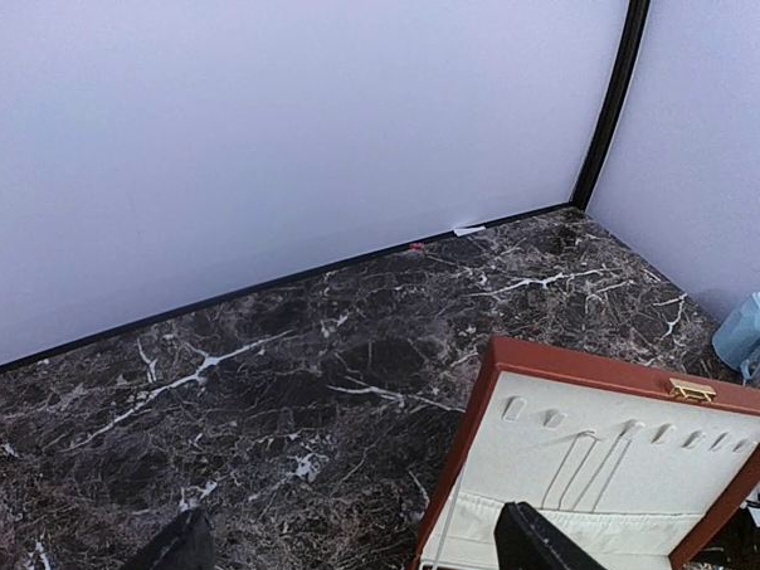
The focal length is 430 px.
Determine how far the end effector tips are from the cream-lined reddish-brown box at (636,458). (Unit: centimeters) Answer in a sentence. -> The cream-lined reddish-brown box at (636,458) is located 22.0 centimeters from the end effector's fingertips.
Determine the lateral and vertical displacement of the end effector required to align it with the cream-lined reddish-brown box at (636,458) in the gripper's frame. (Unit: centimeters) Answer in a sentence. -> To center the cream-lined reddish-brown box at (636,458) on the tool axis, the gripper moves 17.7 centimeters right and 8.9 centimeters down.
